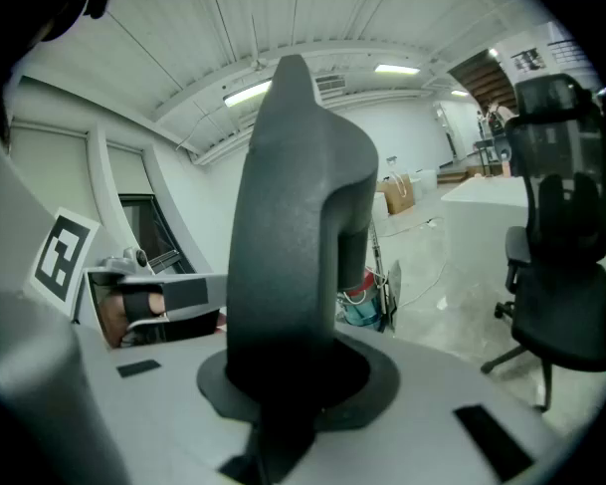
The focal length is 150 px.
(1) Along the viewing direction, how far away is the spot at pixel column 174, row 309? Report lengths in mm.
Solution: The camera is 79 mm from the spot at pixel column 174, row 309.
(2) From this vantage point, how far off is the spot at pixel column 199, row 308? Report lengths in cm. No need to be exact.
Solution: I'd say 9 cm.
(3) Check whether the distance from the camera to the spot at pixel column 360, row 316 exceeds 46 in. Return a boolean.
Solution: false
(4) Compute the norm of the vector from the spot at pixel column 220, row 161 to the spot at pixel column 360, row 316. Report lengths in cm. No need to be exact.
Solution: That's roughly 349 cm.
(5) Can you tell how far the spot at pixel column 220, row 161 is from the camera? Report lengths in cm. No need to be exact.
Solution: About 267 cm.
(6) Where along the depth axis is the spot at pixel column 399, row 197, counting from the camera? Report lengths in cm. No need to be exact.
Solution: Approximately 245 cm.
